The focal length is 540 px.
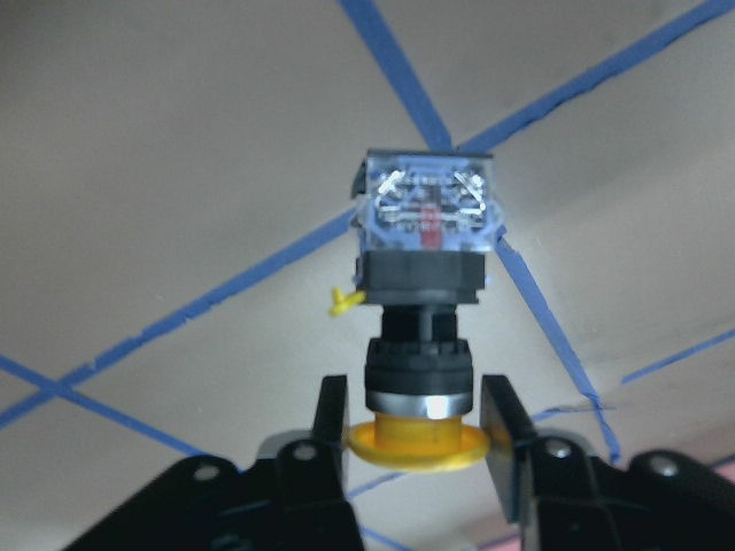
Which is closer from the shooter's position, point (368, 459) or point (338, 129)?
point (368, 459)

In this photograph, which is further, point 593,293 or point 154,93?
point 593,293

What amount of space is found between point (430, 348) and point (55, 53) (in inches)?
6.03

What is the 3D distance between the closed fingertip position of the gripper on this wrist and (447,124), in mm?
114

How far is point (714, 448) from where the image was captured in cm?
49.4

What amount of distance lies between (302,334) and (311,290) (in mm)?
34

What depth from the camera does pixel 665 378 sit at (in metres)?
0.387

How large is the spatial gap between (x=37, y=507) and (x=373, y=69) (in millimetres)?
373

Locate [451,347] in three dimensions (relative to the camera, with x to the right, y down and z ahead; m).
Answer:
(0.019, 0.019, 0.136)

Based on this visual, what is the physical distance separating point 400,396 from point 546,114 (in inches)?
5.65

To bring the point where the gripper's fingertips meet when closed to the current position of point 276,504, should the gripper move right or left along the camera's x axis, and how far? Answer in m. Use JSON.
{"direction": "left", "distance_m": 0.028}

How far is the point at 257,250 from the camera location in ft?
0.795

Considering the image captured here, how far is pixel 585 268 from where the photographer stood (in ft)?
0.945

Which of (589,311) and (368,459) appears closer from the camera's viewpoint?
(368,459)

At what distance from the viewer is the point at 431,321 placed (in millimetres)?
135

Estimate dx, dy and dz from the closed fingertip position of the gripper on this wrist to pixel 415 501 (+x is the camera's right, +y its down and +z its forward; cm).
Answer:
(2.2, 15.8, 30.5)

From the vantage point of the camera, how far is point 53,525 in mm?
388

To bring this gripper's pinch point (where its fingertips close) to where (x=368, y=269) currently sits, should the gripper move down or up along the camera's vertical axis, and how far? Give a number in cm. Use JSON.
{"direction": "up", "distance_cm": 4.0}

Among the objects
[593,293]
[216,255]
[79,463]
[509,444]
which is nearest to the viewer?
[509,444]

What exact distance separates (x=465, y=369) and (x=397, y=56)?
11.8 centimetres

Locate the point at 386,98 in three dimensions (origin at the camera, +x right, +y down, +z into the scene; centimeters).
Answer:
(0.4, -6.6, 20.2)

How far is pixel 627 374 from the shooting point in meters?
0.374

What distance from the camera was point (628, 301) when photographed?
1.034 ft

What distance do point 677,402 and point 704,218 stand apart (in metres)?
0.201

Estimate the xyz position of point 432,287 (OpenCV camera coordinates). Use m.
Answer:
(0.014, 0.003, 0.132)

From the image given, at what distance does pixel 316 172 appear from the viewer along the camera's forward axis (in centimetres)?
22.0

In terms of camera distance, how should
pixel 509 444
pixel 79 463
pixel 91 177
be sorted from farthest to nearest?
pixel 79 463
pixel 91 177
pixel 509 444
